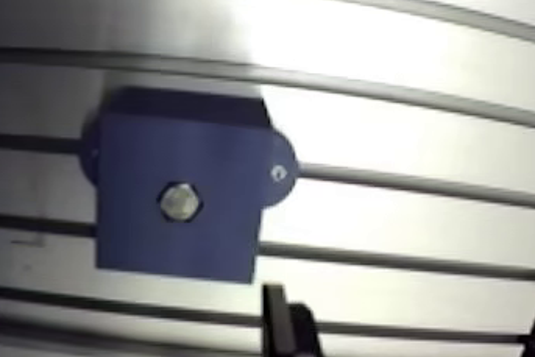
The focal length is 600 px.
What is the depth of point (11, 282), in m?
0.359
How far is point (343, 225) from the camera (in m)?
0.341
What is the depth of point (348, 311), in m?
0.365
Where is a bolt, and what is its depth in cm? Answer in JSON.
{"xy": [178, 198], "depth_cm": 25.7}
